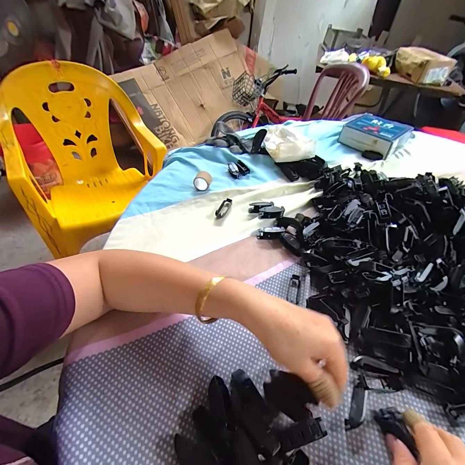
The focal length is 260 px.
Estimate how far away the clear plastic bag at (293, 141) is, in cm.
61.7
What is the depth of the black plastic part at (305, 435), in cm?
25.5
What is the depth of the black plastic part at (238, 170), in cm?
57.3
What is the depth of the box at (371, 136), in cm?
70.3
